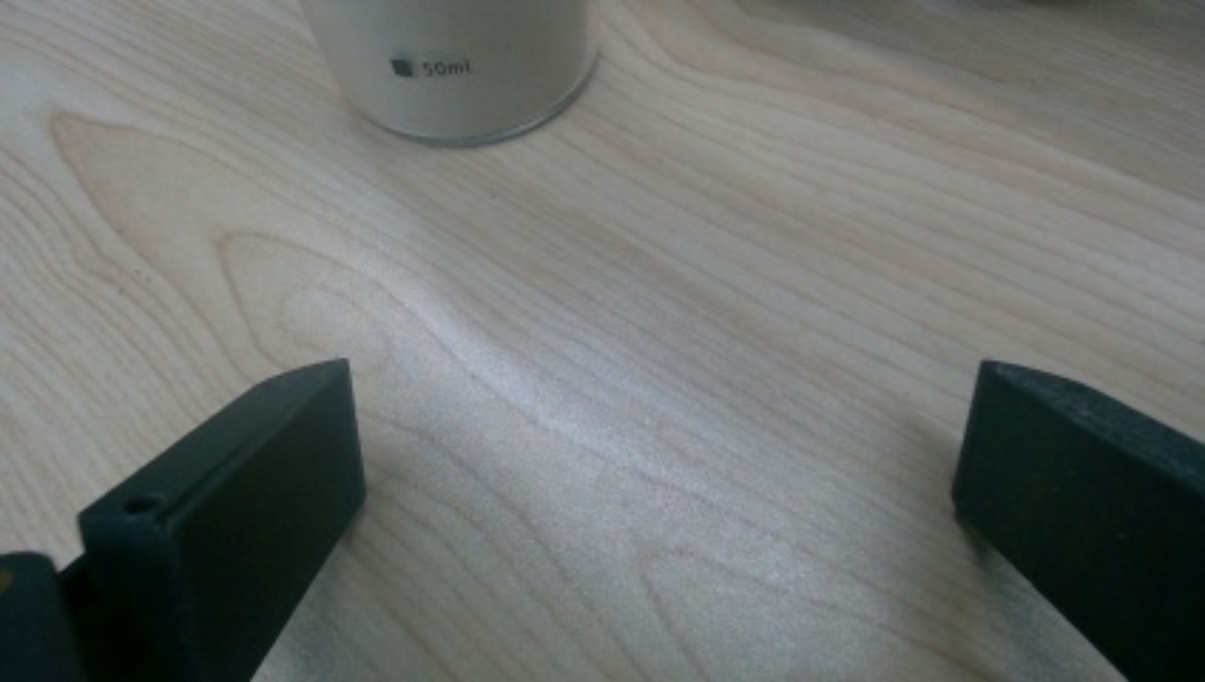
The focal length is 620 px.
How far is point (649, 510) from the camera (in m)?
0.099
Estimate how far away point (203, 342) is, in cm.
11.4
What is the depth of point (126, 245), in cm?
12.4
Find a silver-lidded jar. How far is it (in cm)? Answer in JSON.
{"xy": [458, 69], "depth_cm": 11.8}
